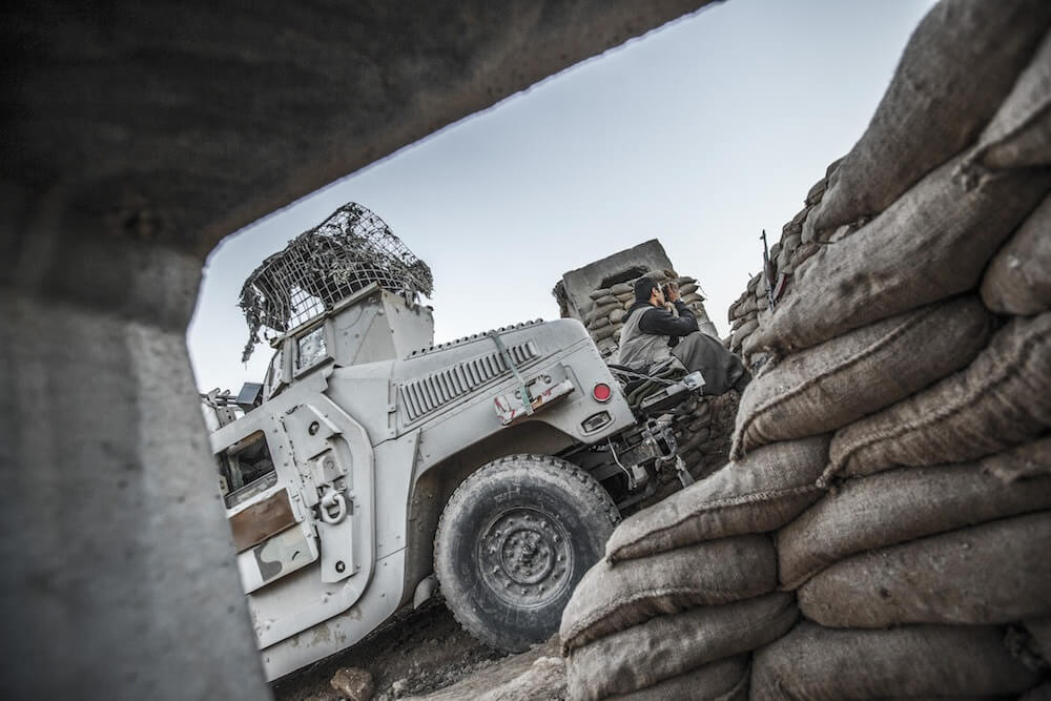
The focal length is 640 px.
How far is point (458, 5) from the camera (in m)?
1.006
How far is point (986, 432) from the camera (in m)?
1.337
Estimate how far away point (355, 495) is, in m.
2.957
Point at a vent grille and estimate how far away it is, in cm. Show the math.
Pixel: (459, 379)
Opposite edges: (402, 405), (535, 347)
Size in pixels = √((535 − 402)² + (405 − 347)²) = 145 px
Actual size ≈ 69.2 cm
Depth = focal length × actual size ÷ size in pixels = 640 × 69.2 ÷ 145 = 305.4 cm
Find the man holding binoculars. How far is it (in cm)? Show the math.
Pixel: (676, 338)
Opposite edges: (631, 307), (743, 388)
Size in pixels = √((743 − 631)² + (388 − 307)²) = 138 px
Actual size ≈ 82.9 cm
Depth = focal length × actual size ÷ size in pixels = 640 × 82.9 ÷ 138 = 384.5 cm
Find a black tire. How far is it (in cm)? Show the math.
Pixel: (520, 545)
Opposite edges: (470, 632), (567, 464)
Size in pixels = √((567 − 470)² + (632 − 464)²) = 194 px
Actual size ≈ 81.5 cm
Depth = focal length × actual size ÷ size in pixels = 640 × 81.5 ÷ 194 = 268.9 cm
